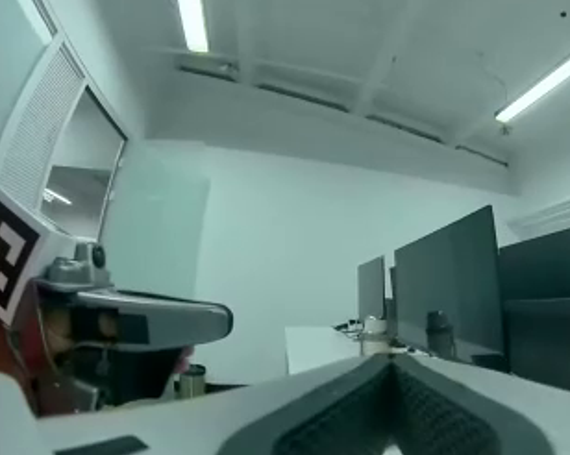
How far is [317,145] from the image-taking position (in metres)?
3.601

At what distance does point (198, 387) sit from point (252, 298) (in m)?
1.012

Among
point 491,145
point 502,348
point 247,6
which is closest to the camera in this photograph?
point 502,348

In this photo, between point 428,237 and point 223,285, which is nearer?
point 428,237

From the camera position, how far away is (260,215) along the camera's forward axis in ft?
10.800

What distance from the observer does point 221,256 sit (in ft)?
10.301

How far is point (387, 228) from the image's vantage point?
332.3 centimetres

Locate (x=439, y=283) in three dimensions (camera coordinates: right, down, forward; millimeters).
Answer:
(415, 164, 679)

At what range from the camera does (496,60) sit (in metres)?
2.153

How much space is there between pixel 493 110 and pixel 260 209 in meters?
3.242

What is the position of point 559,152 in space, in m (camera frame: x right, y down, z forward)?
(3.686, -1.079, 2.514)

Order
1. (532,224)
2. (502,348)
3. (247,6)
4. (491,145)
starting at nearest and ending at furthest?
(502,348) < (247,6) < (532,224) < (491,145)

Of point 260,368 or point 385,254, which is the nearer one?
point 260,368

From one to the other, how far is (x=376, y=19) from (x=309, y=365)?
3007 mm

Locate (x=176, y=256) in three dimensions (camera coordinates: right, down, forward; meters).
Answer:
(-1.081, 0.281, 2.905)

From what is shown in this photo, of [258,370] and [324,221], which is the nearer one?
[258,370]

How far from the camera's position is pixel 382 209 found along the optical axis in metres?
3.384

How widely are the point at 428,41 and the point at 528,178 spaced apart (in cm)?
279.6

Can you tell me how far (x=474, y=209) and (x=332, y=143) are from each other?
234.5 cm

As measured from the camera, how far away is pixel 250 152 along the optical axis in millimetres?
3507

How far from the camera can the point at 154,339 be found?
0.160m

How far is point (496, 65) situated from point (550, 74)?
3.007 feet

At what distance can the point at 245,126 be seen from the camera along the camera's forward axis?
11.846 ft
